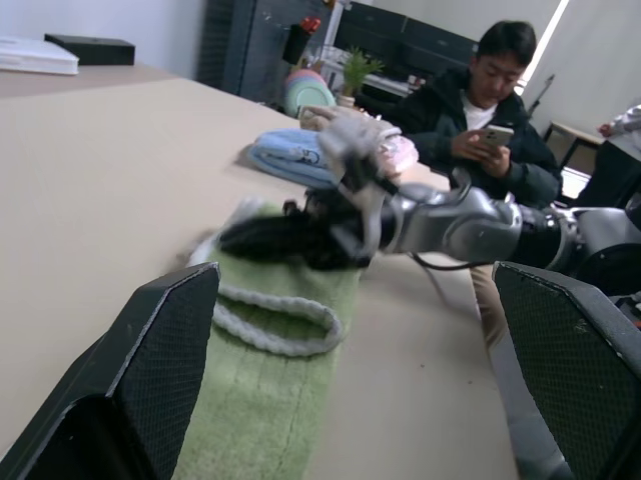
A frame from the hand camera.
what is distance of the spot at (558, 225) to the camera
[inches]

13.6 in

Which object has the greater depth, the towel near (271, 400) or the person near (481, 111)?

The person

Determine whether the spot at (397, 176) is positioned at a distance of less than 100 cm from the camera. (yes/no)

Yes

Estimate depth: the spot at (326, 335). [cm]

25.1 cm

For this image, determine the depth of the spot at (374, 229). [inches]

11.7 in

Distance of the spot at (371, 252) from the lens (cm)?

30.2 cm

